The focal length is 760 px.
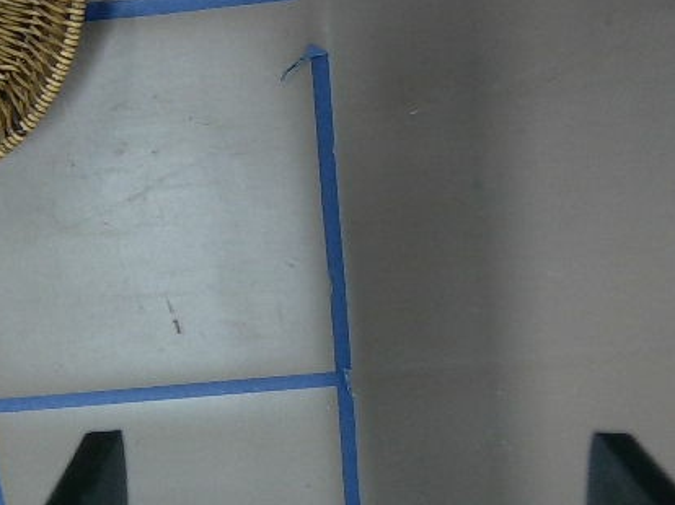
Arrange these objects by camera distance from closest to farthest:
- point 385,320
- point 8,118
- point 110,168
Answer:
point 8,118 < point 110,168 < point 385,320

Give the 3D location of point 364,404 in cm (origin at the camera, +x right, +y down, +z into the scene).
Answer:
(1.7, 9.6, 49.2)

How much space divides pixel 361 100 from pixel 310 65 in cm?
3.5

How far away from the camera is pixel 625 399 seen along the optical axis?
19.63 inches

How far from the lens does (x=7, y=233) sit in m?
0.445

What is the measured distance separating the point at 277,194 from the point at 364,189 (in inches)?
1.99

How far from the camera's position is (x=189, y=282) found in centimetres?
46.1

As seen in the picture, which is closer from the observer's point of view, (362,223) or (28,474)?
(362,223)

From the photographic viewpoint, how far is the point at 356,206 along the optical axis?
449 millimetres

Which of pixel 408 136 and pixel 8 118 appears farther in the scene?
pixel 408 136

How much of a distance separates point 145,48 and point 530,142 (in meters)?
0.224

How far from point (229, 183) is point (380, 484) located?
0.224 metres

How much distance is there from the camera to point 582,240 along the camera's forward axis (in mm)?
461

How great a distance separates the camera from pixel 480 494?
518mm

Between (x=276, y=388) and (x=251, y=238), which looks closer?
(x=251, y=238)

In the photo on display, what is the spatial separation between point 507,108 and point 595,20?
2.59 inches

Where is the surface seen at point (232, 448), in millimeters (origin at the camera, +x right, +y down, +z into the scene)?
(-68, 127, 499)

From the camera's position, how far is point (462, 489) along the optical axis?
0.516 m

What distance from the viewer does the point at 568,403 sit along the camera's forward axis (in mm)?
498

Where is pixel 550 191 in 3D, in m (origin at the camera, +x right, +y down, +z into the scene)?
(0.123, -0.036, 0.450)

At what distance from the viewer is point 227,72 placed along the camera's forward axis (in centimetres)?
42.0

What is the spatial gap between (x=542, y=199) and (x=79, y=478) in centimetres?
37.5

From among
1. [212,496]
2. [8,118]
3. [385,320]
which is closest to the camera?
[8,118]
